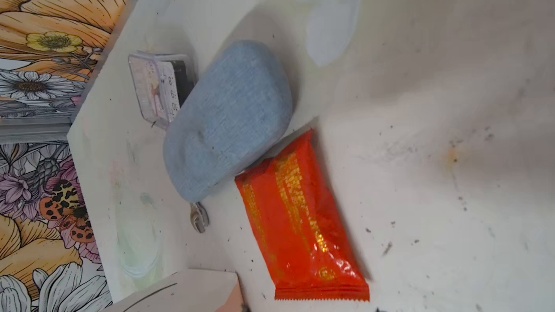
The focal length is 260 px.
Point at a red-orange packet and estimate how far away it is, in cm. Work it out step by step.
Pixel: (291, 207)
Edges: (274, 157), (323, 298)
Size in the image = √((323 - 274)² + (298 - 157)²) = 149 px
Physical size ≈ 9.3 cm
Distance = focal length · physical size / size in the image = 260 · 9.3 / 149 = 16.2 cm
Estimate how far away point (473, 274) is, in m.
0.124
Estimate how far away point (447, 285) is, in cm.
13.3
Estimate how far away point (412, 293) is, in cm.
14.6
